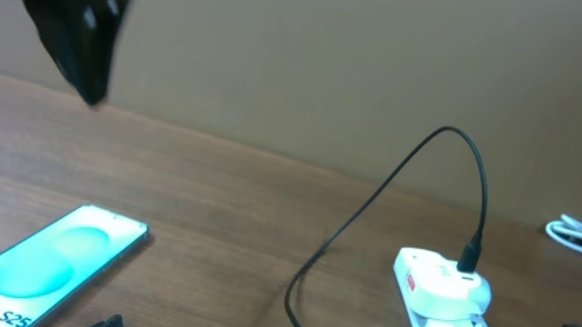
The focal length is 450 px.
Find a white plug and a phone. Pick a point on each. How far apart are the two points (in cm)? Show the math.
White plug: pixel (448, 294), depth: about 36.1 cm
Phone: pixel (7, 294), depth: about 29.5 cm
Difference across the image: about 31.2 cm
Depth difference = 36.1 - 29.5 = 6.6 cm
Distance = sqrt(difference across the image^2 + depth difference^2) = sqrt(31.2^2 + 6.6^2) = 31.9 cm
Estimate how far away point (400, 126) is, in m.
0.620
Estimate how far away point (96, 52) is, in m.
0.237
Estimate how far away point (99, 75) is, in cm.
24.7
